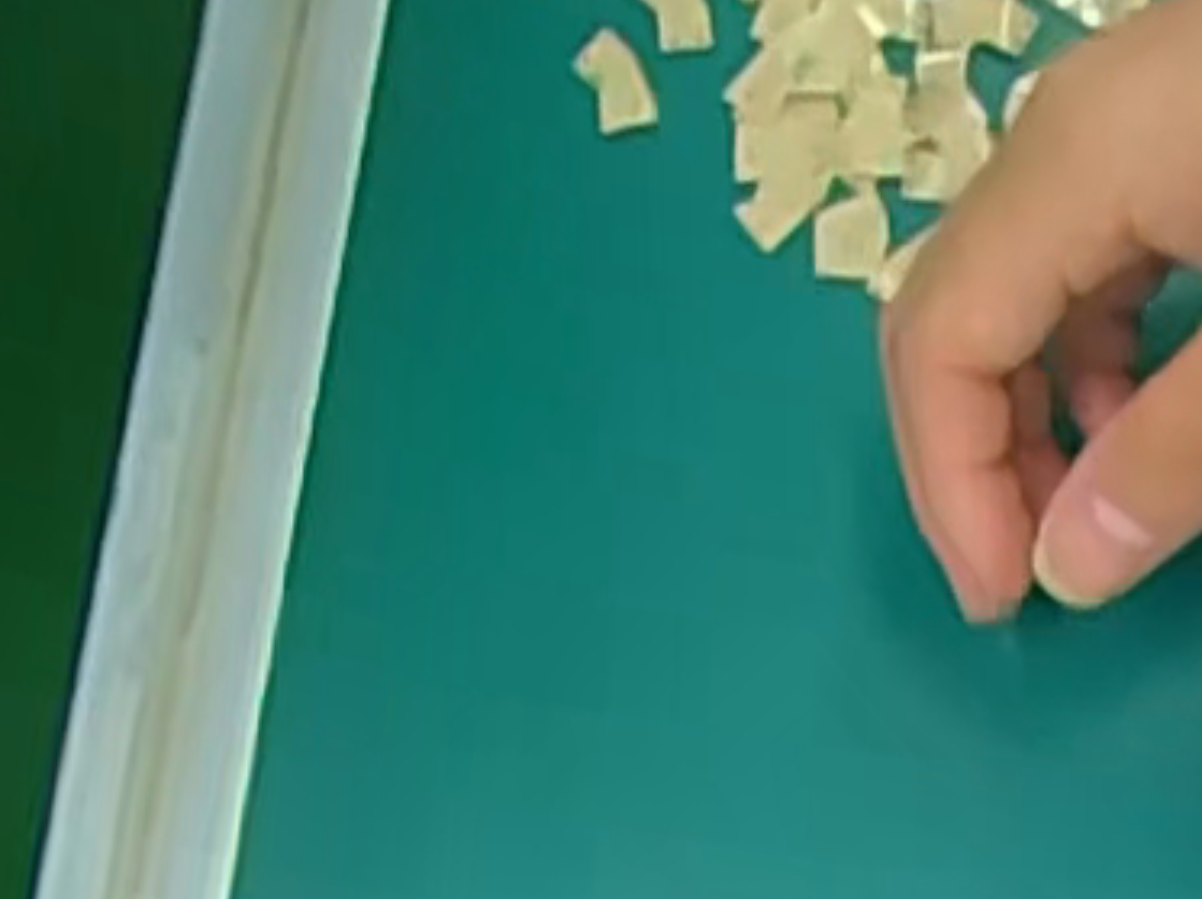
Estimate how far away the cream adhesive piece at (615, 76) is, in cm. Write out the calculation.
Opposite edges: (598, 30), (638, 132)
True size ≈ 2.1 cm
Apparent size = √((638 − 598)² + (132 − 30)²) = 110 px
Focal length ≈ 2110 px
Depth = focal length × true size ÷ apparent size = 2110 × 2.1 ÷ 110 = 40.3 cm
